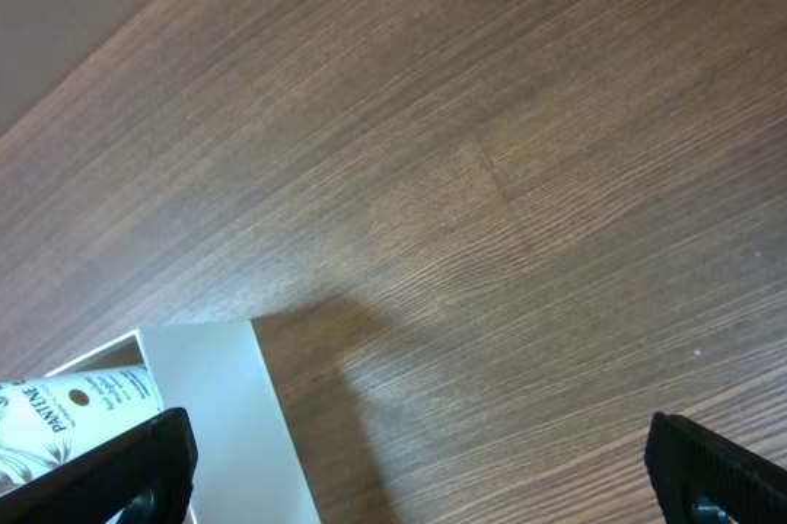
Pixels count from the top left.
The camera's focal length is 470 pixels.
Measured against the claw, the box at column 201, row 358 lies left.
In the pointing direction, the distance still to close between the jaws and the box is 18.5 cm.
